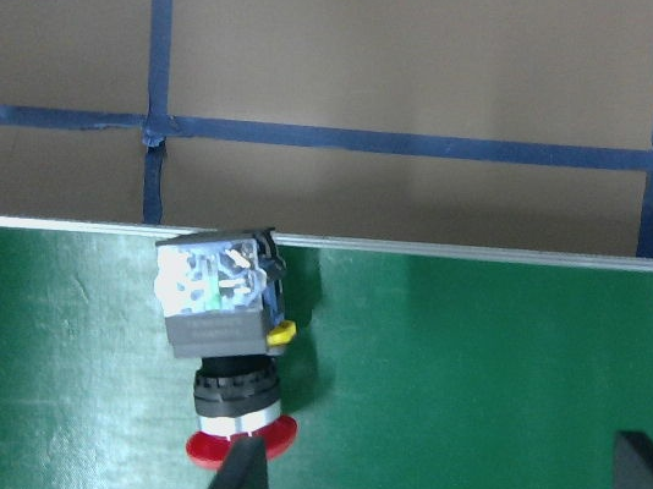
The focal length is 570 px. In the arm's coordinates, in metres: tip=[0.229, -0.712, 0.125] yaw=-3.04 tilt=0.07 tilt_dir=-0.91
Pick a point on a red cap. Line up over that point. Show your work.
Red cap: pixel (279, 437)
Where the gripper would land: (432, 388)
Error right in the image: about -0.055 m
Error up in the image: about -0.014 m
Image right, in the arm's axes = (cos(yaw), sin(yaw)) = (cos(-3.04), sin(-3.04)) = (-0.995, -0.101)
Image up, in the arm's axes = (-sin(yaw), cos(yaw)) = (0.101, -0.995)
Move = error right * image right + error up * image up = -0.055 * (-0.995, -0.101) + (-0.014) * (0.101, -0.995) = (0.053, 0.019) m
Target = tip + move = (0.229, -0.712) + (0.053, 0.019) = (0.282, -0.693) m
Distance to move = sqrt(0.053^2 + 0.019^2) = 0.056 m
Already lined up (within 0.02 m)? 0.056 >= 0.02, so no
